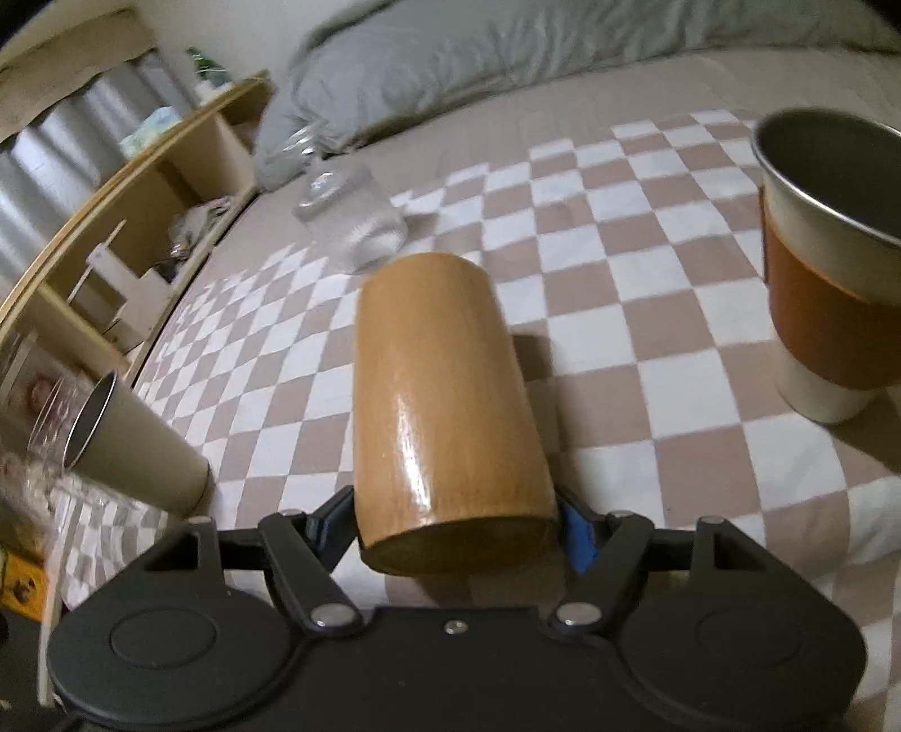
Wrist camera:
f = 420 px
To grasp the wooden cup located at (445, 406), what opening width is needed?
Options: 33 mm | 57 mm | 19 mm
Answer: 57 mm
Can you tell how far the checkered cloth located at (620, 293) is from the camera?
Options: 203 mm | 387 mm | 739 mm | 106 mm
Answer: 203 mm
From where this photo was taken, how far away is the wooden cup located at (445, 406)?
Options: 261 mm | 119 mm
Answer: 119 mm
